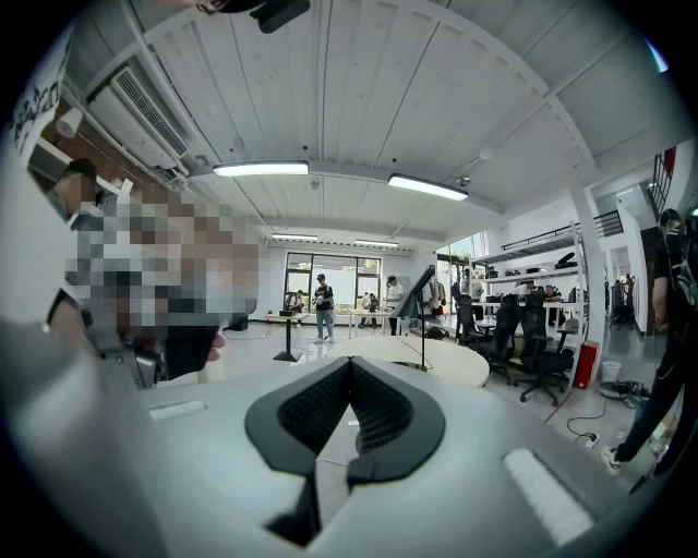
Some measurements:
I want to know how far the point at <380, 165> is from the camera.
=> 63.7 inches.
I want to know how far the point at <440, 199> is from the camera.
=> 85.4 inches.
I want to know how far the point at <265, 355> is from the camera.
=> 83.1 inches.
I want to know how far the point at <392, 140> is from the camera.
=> 49.7 inches.
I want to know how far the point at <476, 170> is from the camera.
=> 55.9 inches.
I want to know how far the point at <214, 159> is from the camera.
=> 51.4 inches.
